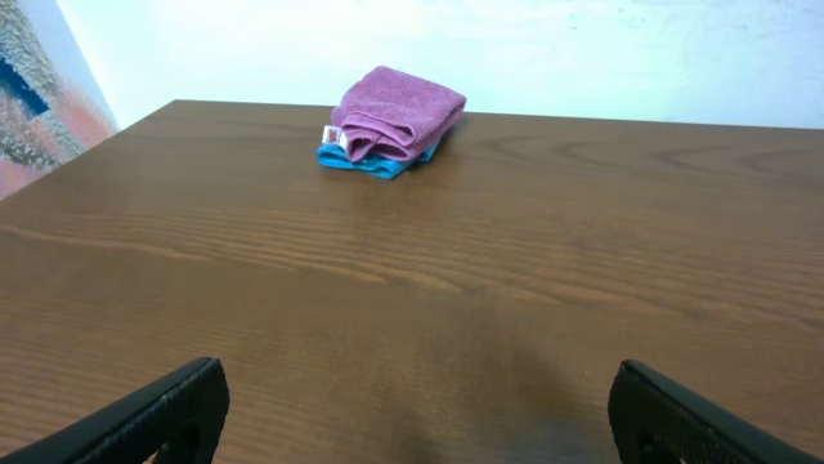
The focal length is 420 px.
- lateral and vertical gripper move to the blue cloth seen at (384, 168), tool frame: left: 3.4 cm, down: 6.7 cm
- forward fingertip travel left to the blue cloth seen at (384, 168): 37.6 cm
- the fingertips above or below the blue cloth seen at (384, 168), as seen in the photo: below
